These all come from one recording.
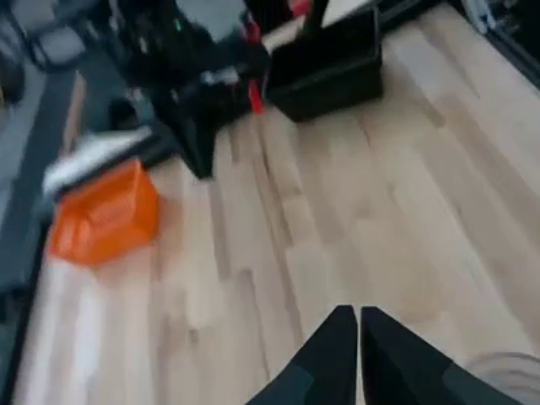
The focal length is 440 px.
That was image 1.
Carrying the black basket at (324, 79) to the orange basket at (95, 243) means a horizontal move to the left in the frame.
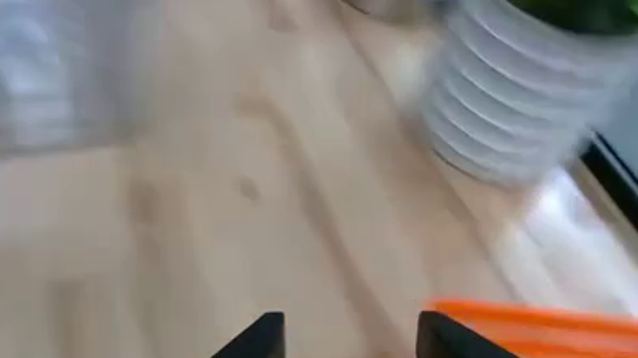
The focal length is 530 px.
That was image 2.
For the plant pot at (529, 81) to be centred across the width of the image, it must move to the left.
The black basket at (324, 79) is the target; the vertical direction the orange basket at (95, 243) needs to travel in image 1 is up.
